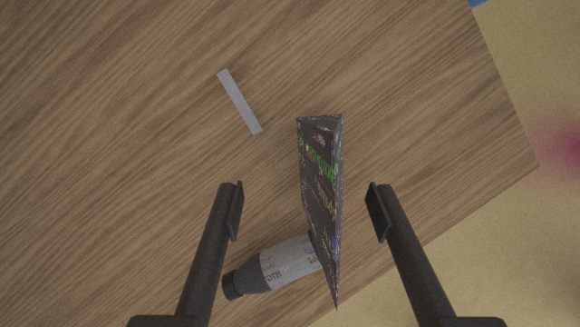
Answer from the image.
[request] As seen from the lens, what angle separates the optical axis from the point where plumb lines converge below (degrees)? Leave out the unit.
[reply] 16
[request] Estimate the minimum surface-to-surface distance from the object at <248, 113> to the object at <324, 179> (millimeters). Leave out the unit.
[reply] 36
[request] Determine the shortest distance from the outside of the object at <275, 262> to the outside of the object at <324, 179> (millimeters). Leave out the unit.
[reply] 26
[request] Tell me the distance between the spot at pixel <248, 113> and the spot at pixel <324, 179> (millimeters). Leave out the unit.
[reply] 131
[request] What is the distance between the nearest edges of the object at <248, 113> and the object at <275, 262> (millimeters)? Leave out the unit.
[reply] 125
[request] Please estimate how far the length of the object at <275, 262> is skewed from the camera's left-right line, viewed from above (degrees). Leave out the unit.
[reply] 24
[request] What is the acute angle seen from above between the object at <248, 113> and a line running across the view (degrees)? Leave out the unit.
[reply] 61
